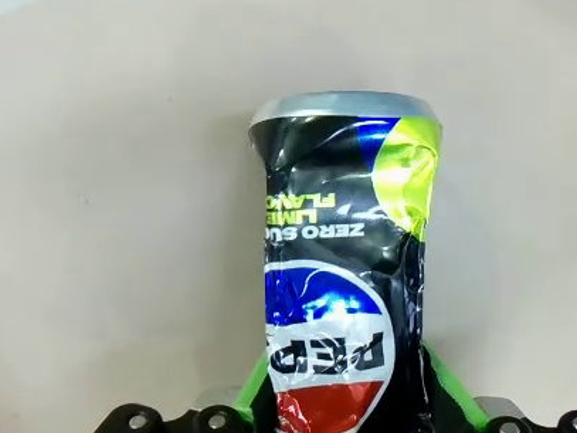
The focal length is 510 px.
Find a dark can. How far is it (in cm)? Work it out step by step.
Pixel: (349, 156)
Edge pixels: (265, 311), (421, 311)
Size in the image = 421 − 265 = 156 px
Actual size ≈ 3.8 cm
Distance from the camera = focal length × actual size / size in the image = 510 × 3.8 / 156 = 12.4 cm
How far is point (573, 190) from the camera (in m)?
0.175
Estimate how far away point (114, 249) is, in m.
0.158
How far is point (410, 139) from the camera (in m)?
0.115
